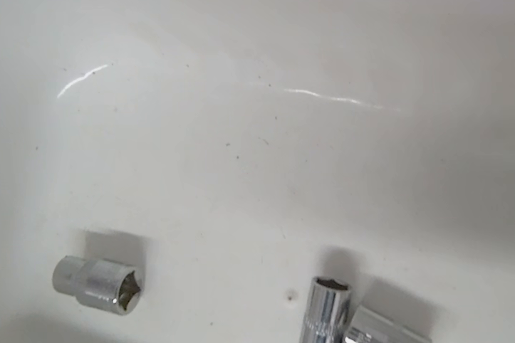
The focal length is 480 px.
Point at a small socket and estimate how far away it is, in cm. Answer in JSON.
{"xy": [102, 282], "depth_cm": 16.9}
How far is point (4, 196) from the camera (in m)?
0.178
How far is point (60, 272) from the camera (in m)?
0.173
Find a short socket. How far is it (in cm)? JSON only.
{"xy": [325, 309], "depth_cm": 15.1}
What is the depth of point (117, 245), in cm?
18.0
